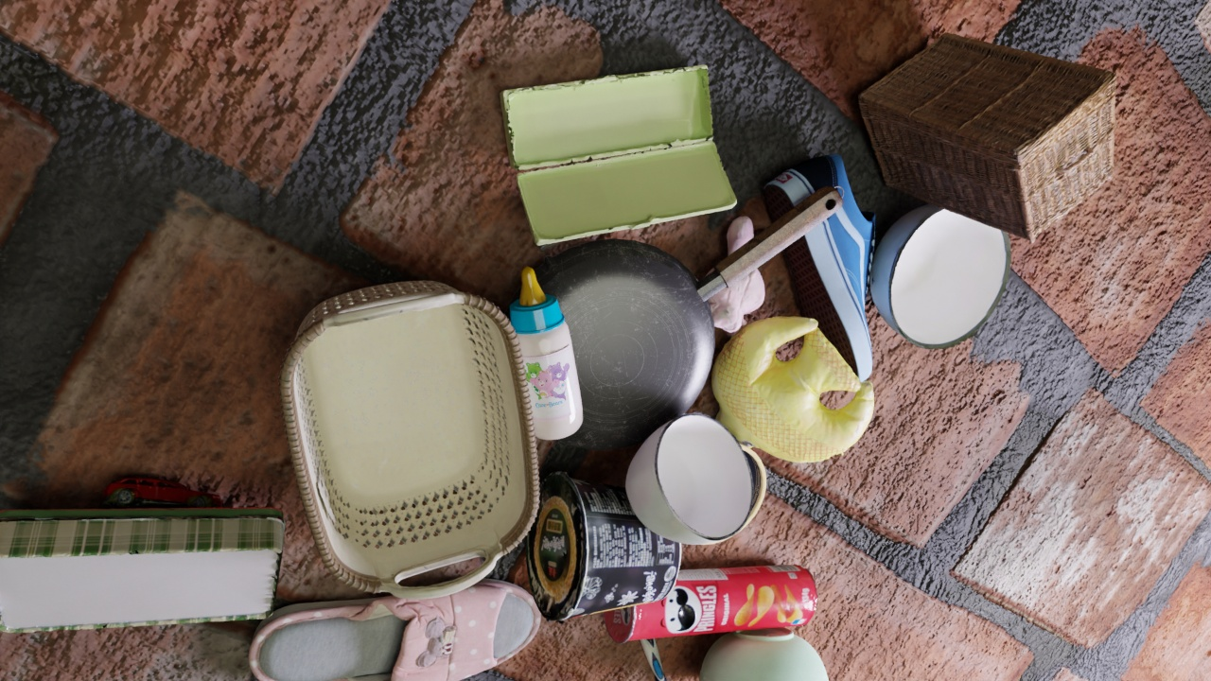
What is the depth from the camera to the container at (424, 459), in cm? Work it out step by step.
Edge pixels: (408, 281), (408, 598)
True size across the line of sight ≈ 25.8 cm
Size in the image = 598 - 281 = 317 px
Focal length ≈ 870 px
Depth = focal length * true size / size in the image = 870 * 25.8 / 317 = 70.8 cm
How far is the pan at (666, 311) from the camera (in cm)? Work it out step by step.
Edge pixels: (523, 281), (839, 207)
True size across the line of sight ≈ 29.0 cm
Size in the image = sqrt((839 - 523)^2 + (281 - 207)^2) = 325 px
Depth = focal length * true size / size in the image = 870 * 29.0 / 325 = 77.6 cm
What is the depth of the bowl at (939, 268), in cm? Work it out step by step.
Edge pixels: (932, 205), (932, 347)
True size across the line of sight ≈ 14.7 cm
Size in the image = 347 - 205 = 142 px
Depth = focal length * true size / size in the image = 870 * 14.7 / 142 = 90.1 cm
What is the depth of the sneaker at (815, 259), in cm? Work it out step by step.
Edge pixels: (802, 162), (869, 378)
True size across the line of sight ≈ 22.3 cm
Size in the image = sqrt((869 - 802)^2 + (378 - 162)^2) = 226 px
Depth = focal length * true size / size in the image = 870 * 22.3 / 226 = 85.8 cm
